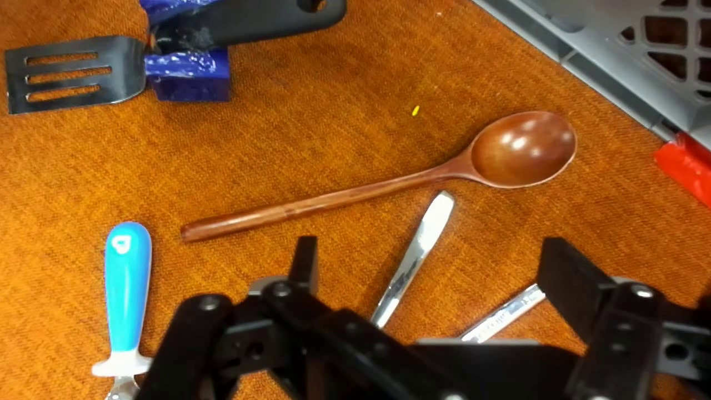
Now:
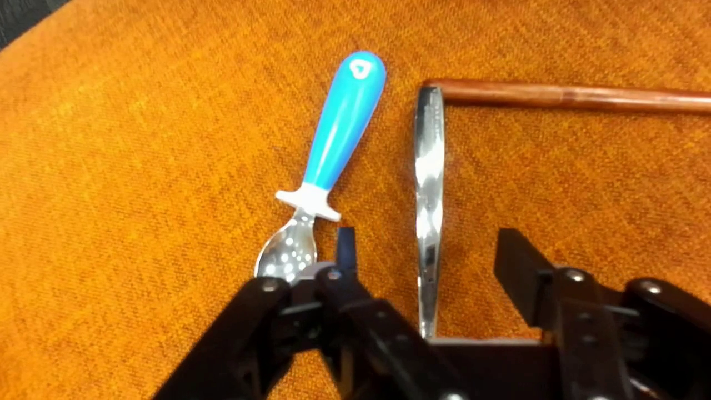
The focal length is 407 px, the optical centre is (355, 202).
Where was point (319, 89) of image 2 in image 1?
[101, 258]
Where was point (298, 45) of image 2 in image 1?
[68, 225]
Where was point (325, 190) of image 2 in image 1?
[133, 348]
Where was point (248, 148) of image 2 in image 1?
[58, 329]
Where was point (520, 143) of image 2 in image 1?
[273, 251]
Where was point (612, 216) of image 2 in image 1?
[350, 283]
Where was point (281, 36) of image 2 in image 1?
[50, 221]
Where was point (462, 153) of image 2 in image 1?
[233, 273]
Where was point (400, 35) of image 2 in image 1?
[152, 190]
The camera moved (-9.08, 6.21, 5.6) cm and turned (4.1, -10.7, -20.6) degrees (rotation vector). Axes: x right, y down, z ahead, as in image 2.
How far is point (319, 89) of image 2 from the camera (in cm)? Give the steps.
In image 1: (101, 258)
Lens distortion: small
Corrected for the turn = (101, 258) rotated by (-4.1, 10.7, 20.6) degrees = (187, 208)
Parallax in x = 187 - 319 = -132 px
Pixels from centre = 187 - 355 = -168 px
Depth = (focal length * move right - pixels from centre * move ahead) / parallax = (407 * (-9.08) - (-168) * 5.6) / (-132) = (-3695.56 - (-940.8)) / (-132) = -2754.76 / (-132) = 20.9 cm
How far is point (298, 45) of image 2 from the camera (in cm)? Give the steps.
In image 1: (68, 225)
Lens distortion: small
Corrected for the turn = (68, 225) rotated by (-4.1, 10.7, 20.6) degrees = (173, 170)
Parallax in x = 173 - 298 = -125 px
Pixels from centre = 173 - 355 = -182 px
Depth = (focal length * move right - pixels from centre * move ahead) / parallax = (407 * (-9.08) - (-182) * 5.6) / (-125) = (-3695.56 - (-1019.2)) / (-125) = -2676.36 / (-125) = 21.4 cm
